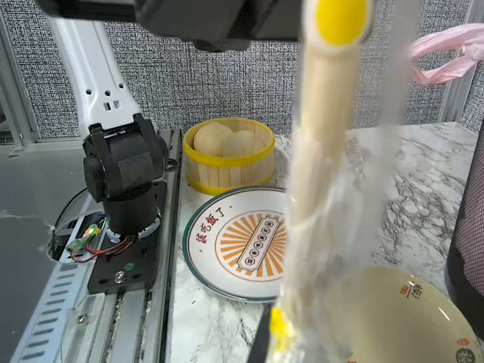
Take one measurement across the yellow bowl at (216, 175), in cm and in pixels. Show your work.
Actual size: about 15.0 cm
Edges: (184, 159), (272, 152)
Size in pixels = sqrt((272 - 184)^2 + (159 - 152)^2) = 88 px
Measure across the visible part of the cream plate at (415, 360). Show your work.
Actual size: about 12.9 cm
Edges: (350, 356), (475, 338)
Size in pixels = sqrt((475 - 350)^2 + (356 - 338)^2) = 126 px
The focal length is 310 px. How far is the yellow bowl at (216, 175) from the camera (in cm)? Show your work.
Distance = focal length * actual size / size in pixels = 310 * 15.0 / 88 = 52.8 cm
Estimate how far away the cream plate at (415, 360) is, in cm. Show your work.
Distance = focal length * actual size / size in pixels = 310 * 12.9 / 126 = 31.7 cm
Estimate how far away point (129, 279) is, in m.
0.37
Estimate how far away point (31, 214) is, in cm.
47.4
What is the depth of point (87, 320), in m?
0.34
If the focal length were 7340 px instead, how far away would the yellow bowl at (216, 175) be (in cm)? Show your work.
Distance = focal length * actual size / size in pixels = 7340 * 15.0 / 88 = 1251.1 cm
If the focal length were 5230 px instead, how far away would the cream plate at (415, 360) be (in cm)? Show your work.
Distance = focal length * actual size / size in pixels = 5230 * 12.9 / 126 = 535.5 cm
